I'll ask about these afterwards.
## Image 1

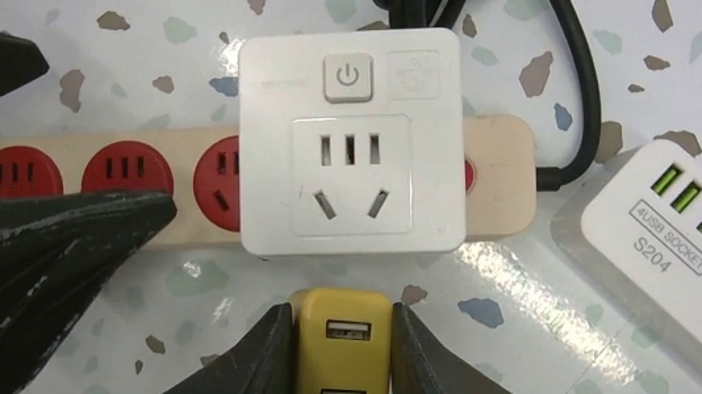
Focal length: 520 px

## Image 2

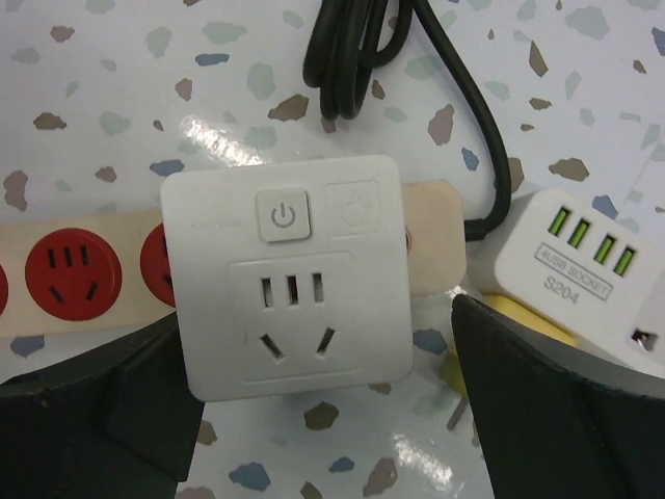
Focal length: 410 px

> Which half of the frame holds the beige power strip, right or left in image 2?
left
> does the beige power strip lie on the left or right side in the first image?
right
